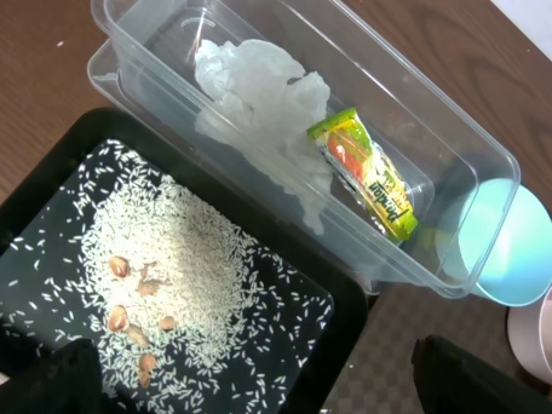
[request] How far does the camera sit from the snack wrapper? Tell me briefly.
[reply] It's roughly 0.36 m from the lens.
[request] How far does the light blue bowl near (522, 262) sit from the snack wrapper near (363, 167)? Tell me briefly.
[reply] Approximately 0.20 m.
[request] What's the end-to-end length of the snack wrapper? Tell me briefly.
[reply] About 0.13 m, I think.
